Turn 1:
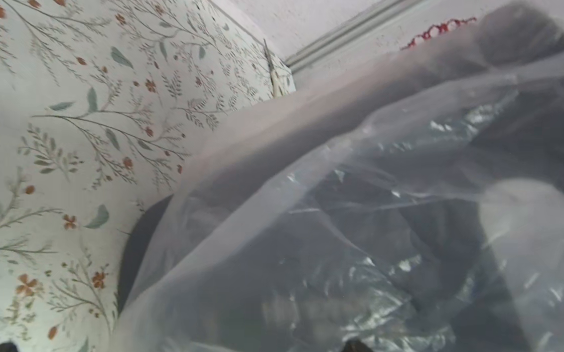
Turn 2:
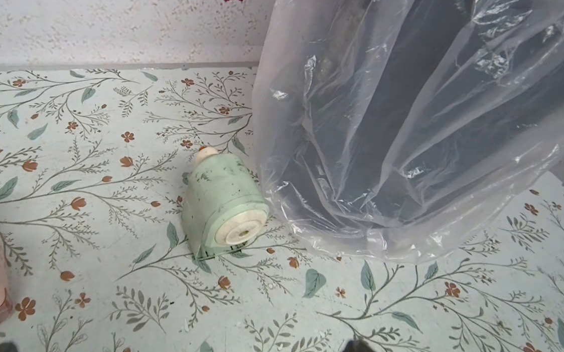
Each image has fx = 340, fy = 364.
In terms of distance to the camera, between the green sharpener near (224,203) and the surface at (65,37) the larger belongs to the surface at (65,37).
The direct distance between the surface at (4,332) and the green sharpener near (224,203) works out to 197mm.
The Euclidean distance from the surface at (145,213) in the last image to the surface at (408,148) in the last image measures 239mm.
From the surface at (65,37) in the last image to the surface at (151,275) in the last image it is 363mm.
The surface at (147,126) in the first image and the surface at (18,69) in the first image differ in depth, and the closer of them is the surface at (18,69) in the first image.
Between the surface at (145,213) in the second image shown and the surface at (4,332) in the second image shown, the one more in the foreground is the surface at (4,332) in the second image shown.
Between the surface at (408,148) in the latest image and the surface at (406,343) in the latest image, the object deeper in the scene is the surface at (406,343) in the latest image.
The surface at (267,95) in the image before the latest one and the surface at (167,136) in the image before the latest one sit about 311mm from each other.
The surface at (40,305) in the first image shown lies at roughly 197mm from the camera.
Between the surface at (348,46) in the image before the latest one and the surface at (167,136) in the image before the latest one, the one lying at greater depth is the surface at (348,46) in the image before the latest one.
